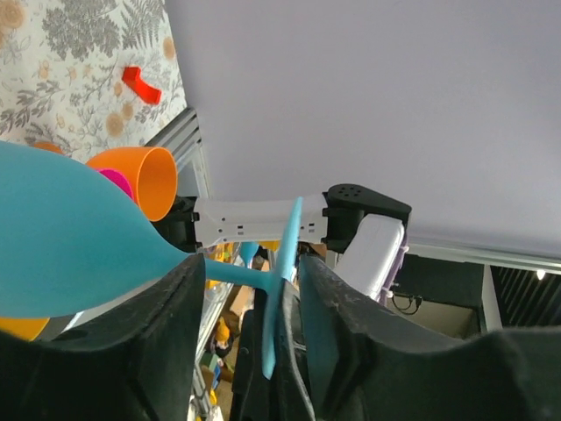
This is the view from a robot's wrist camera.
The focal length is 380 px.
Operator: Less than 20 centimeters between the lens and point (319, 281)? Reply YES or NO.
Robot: YES
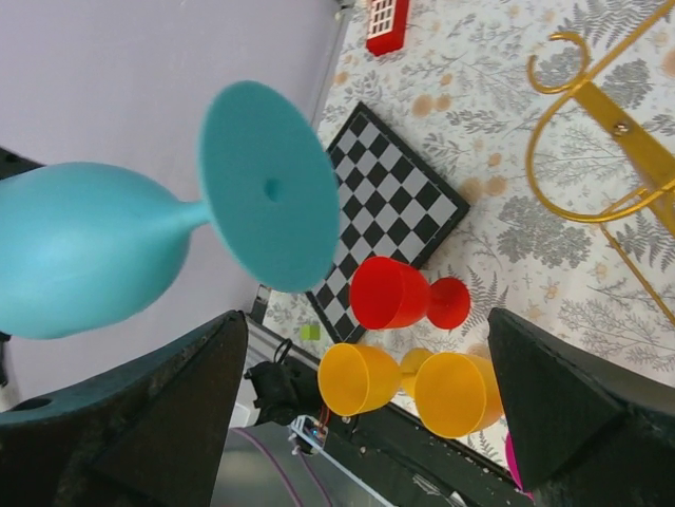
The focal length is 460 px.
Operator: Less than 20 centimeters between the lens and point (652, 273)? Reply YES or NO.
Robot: NO
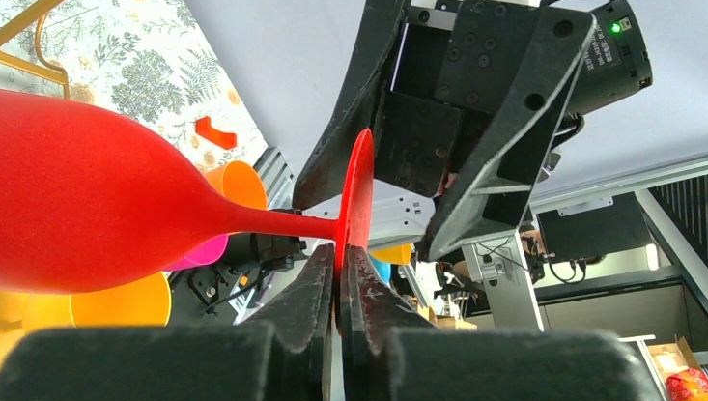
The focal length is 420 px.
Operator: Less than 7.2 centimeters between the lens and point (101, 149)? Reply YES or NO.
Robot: NO
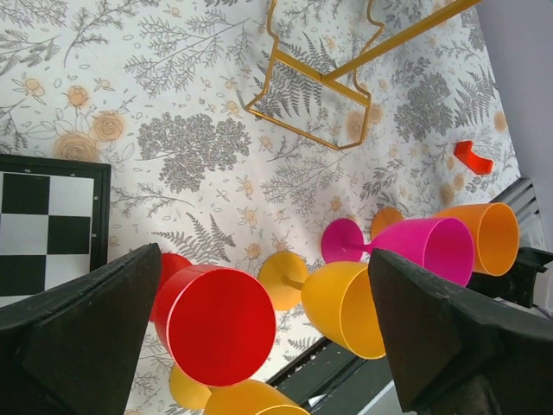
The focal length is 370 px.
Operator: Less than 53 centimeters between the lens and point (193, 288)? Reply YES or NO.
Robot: YES
